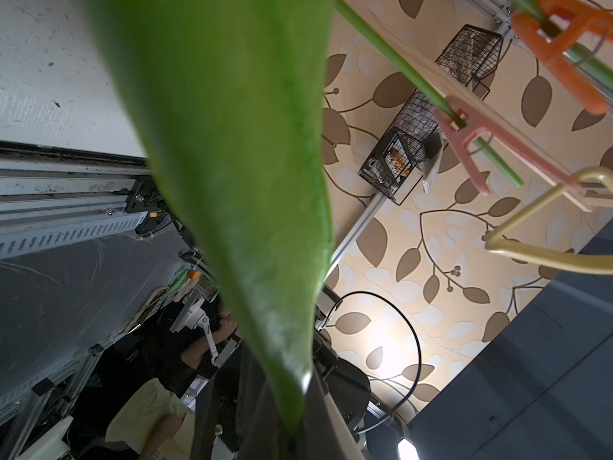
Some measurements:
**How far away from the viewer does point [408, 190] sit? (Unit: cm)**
Around 76.3 centimetres.

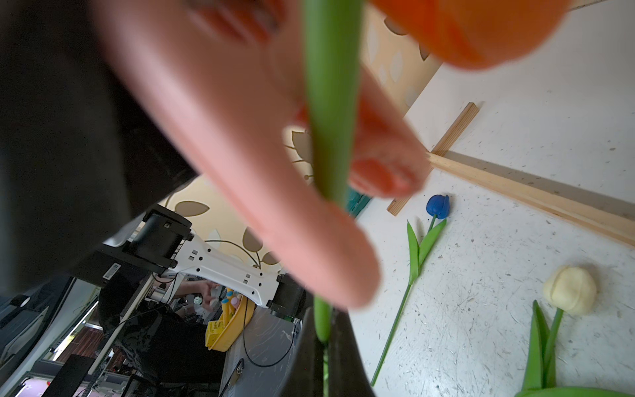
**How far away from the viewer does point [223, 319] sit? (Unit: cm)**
Around 94.1 centimetres.

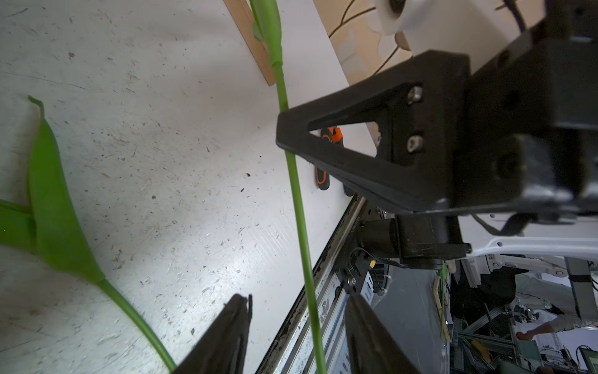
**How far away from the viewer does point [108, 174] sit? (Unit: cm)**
Around 15.7 centimetres.

